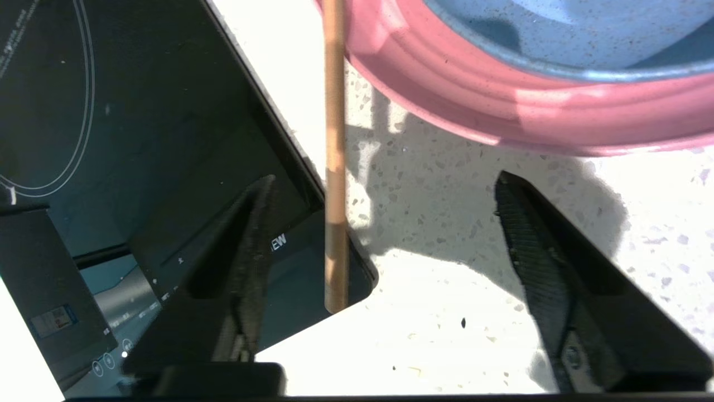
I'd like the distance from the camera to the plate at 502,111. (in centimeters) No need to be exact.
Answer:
12 centimeters
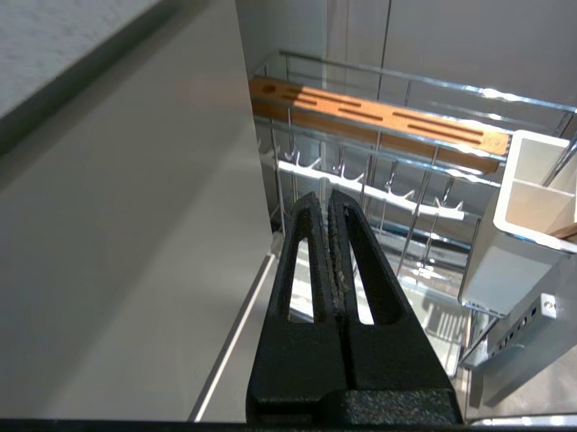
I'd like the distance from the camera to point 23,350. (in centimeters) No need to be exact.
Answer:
19 centimeters
